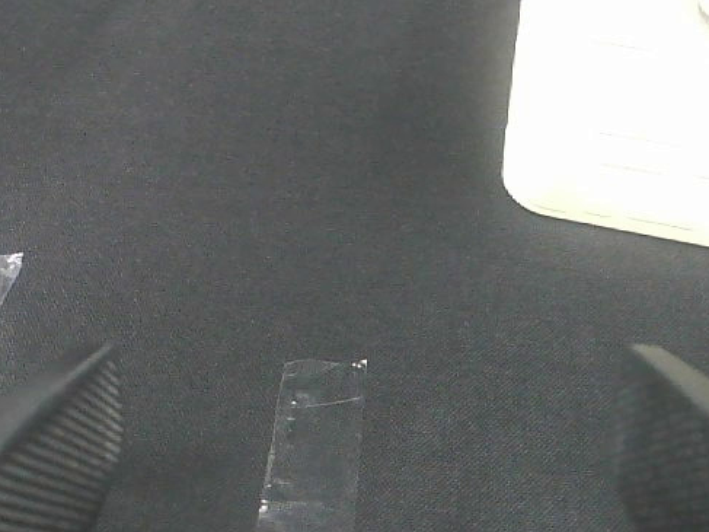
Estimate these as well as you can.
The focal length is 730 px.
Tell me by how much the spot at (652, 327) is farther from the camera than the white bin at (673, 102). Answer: 6.0 centimeters.
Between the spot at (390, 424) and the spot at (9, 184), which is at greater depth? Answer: The spot at (9, 184).
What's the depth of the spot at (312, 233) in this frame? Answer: 44.4 centimeters.
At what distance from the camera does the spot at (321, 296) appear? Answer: 41.8 centimeters.
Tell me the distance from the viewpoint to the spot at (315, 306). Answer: 41.3 centimeters.
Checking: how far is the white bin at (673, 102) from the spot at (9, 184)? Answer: 39.4 centimeters.
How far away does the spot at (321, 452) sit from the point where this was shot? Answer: 36.5 centimeters.
